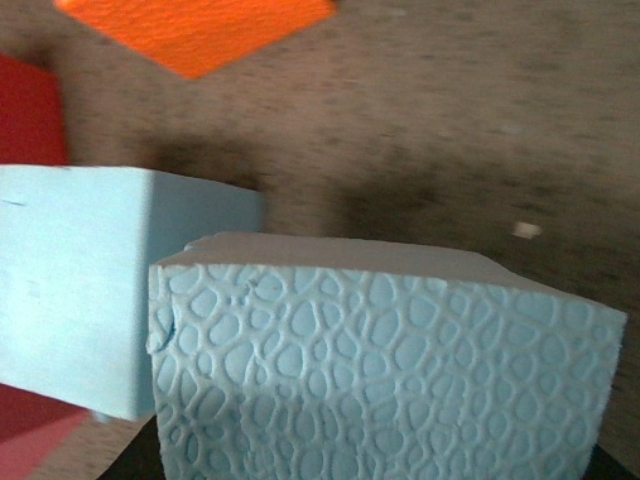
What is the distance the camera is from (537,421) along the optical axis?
63 mm

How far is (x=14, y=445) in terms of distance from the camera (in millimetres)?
158

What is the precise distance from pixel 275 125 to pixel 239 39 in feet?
0.095

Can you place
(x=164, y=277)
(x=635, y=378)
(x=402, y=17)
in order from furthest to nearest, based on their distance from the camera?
(x=402, y=17)
(x=635, y=378)
(x=164, y=277)

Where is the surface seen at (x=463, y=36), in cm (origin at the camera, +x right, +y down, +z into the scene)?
(4.0, -5.7, 14.3)

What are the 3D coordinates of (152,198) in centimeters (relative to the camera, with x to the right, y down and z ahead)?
(-3.8, -0.9, 11.1)

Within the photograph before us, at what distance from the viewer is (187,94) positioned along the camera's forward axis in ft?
0.576

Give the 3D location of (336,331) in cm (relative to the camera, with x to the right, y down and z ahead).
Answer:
(0.2, 1.1, 6.2)

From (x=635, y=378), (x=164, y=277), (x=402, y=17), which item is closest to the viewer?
(x=164, y=277)

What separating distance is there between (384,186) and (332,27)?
0.174 ft

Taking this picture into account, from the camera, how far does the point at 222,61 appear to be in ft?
0.549

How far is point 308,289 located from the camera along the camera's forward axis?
0.202ft

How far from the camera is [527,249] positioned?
136mm

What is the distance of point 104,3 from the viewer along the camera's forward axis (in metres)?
0.126

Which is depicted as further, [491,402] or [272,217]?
[272,217]

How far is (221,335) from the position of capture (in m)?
0.062

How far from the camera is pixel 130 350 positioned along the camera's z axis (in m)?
0.109

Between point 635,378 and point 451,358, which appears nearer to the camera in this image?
point 451,358

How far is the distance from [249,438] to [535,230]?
10.1cm

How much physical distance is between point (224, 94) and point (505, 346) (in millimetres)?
137

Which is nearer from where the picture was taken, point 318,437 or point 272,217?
point 318,437

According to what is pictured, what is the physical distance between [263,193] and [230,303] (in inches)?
4.16

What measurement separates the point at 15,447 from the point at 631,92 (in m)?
0.211
